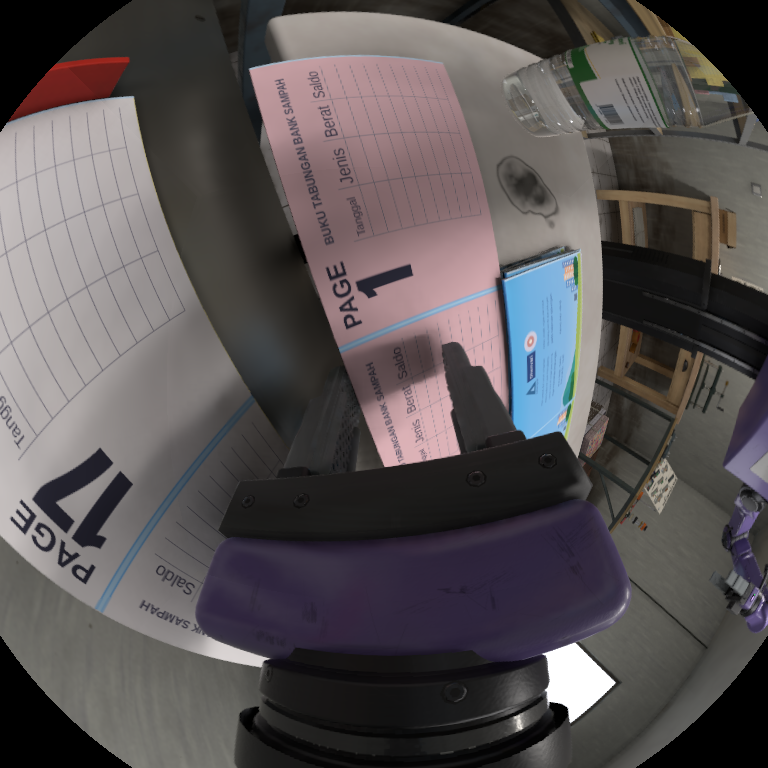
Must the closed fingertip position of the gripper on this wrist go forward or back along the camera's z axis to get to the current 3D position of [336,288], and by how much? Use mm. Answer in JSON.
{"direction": "back", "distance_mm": 30}

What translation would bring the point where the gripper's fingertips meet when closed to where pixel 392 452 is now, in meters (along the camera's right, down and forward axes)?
(-0.003, 0.049, 0.024)

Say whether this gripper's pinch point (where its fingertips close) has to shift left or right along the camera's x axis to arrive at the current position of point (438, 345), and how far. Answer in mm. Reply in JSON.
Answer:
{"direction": "right", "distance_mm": 24}

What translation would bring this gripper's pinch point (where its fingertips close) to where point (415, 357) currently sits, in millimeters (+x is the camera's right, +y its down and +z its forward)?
(10, -11, 3)

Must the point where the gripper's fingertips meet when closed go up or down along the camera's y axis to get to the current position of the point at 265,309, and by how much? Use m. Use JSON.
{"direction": "up", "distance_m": 0.033}

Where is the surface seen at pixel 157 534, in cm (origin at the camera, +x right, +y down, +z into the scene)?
(-7.9, 5.3, 6.3)

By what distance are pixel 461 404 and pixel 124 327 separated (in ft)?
0.399

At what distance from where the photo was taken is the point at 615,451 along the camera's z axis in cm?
233.9

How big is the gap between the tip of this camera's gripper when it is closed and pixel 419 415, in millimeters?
35

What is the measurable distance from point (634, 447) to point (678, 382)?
1.512 metres

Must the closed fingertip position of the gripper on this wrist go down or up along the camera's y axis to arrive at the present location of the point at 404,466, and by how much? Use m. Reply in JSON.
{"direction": "down", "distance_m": 0.025}

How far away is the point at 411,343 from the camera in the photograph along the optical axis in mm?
151

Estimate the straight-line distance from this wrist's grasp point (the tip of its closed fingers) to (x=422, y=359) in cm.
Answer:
1.8

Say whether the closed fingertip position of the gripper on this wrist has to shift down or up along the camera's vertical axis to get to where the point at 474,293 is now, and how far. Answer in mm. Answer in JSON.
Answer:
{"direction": "up", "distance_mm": 50}

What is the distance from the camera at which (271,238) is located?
0.127m

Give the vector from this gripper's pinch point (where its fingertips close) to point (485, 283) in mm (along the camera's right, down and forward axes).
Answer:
(55, -58, 3)

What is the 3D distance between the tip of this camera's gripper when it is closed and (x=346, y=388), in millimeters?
32

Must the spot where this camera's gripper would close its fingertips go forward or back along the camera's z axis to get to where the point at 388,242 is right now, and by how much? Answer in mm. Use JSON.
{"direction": "back", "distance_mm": 30}

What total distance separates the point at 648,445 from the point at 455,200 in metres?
3.542

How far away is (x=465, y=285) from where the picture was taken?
151 mm
